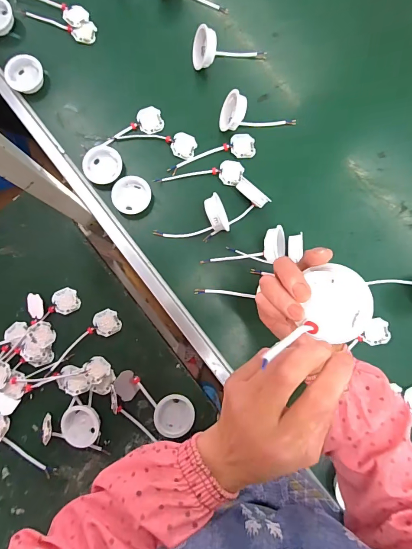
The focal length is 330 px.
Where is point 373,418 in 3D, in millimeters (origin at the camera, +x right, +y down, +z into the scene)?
(170, 146, 355)

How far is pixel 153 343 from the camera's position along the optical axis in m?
0.633

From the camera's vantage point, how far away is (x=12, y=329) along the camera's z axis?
61.5 centimetres

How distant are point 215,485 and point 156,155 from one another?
0.543 metres

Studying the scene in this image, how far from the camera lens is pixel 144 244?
0.617m

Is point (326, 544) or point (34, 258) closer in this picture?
point (326, 544)

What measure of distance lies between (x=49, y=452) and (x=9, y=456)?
2.83 inches

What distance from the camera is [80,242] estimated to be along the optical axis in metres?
0.628

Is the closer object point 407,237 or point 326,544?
point 326,544

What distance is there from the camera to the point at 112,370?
0.617 meters

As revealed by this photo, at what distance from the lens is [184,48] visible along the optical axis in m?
0.641

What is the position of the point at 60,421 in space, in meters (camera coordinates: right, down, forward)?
(-0.268, 0.266, 0.592)

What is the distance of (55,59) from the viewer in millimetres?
624

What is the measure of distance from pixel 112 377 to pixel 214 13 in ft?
2.474

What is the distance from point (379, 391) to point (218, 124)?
0.518 metres

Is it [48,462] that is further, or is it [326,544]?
[48,462]

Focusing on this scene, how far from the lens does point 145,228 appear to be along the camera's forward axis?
618mm

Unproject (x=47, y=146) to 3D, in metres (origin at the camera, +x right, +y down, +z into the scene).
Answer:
(-0.314, -0.253, 0.612)

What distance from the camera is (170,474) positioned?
0.999ft

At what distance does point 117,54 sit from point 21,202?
0.360m

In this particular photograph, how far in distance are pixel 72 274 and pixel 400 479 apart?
57.4cm
